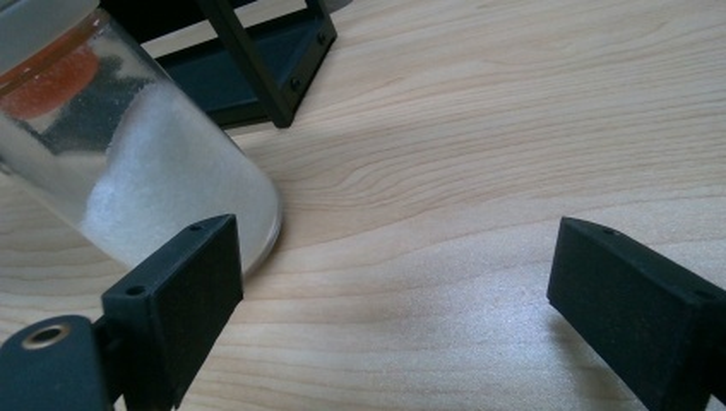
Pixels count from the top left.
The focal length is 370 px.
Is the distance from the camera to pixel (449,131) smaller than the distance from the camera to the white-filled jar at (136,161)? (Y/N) N.
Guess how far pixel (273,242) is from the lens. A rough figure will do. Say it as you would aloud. Two hundred eleven millimetres.
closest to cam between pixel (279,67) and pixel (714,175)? Pixel (714,175).
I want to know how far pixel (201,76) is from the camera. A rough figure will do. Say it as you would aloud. Three hundred seventy-two millimetres.
